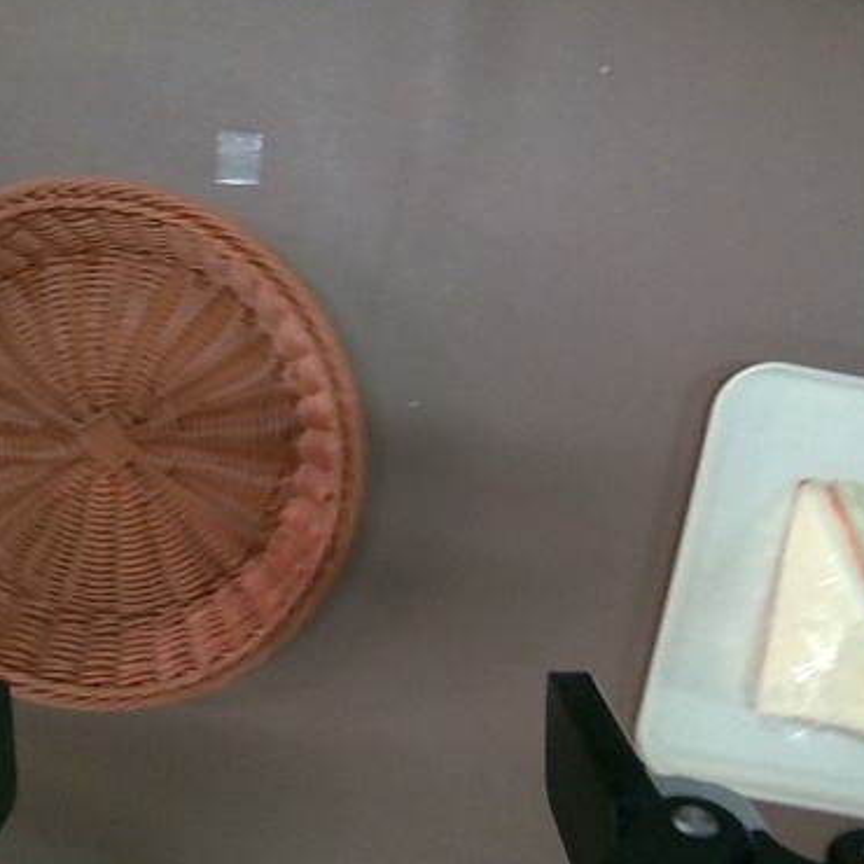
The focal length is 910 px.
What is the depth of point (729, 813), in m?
0.102
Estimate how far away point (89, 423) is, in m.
0.533
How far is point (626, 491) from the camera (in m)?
0.546
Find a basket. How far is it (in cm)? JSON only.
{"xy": [96, 426], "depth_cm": 53.3}
